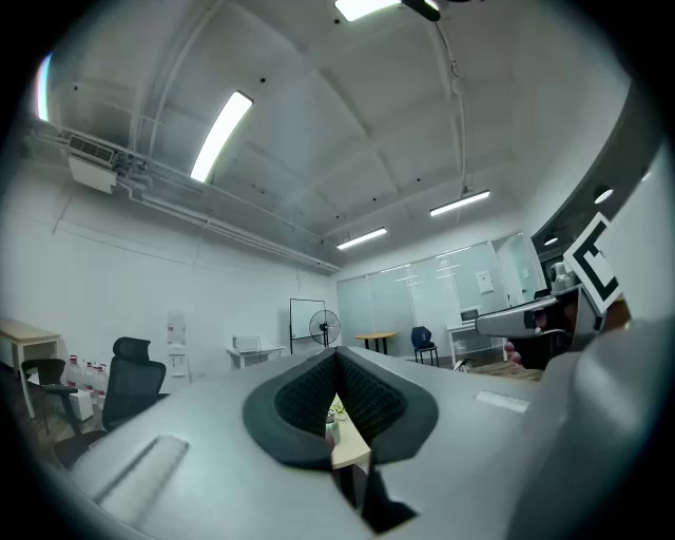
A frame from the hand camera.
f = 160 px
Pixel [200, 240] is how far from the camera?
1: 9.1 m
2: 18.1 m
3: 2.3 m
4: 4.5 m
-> 3
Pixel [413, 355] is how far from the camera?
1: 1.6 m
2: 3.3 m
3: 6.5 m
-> 2
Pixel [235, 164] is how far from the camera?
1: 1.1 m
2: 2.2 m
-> 2
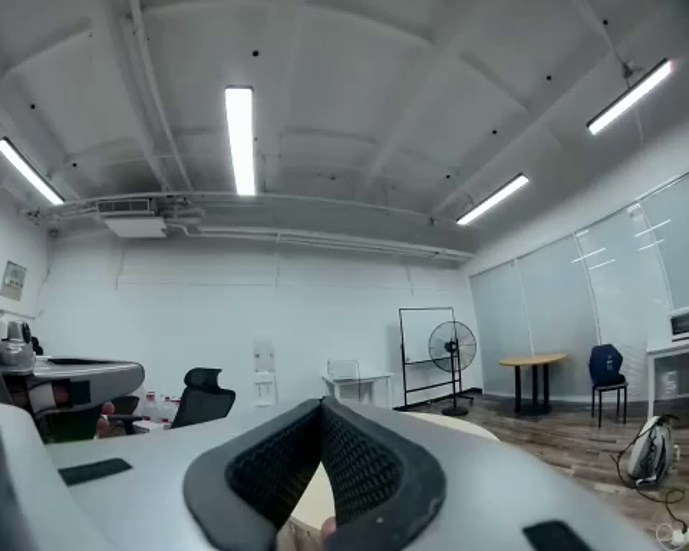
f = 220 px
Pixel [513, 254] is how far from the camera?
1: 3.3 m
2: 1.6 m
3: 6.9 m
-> 1
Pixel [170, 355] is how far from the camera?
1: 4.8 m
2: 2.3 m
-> 2
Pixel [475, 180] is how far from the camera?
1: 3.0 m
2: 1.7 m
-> 1
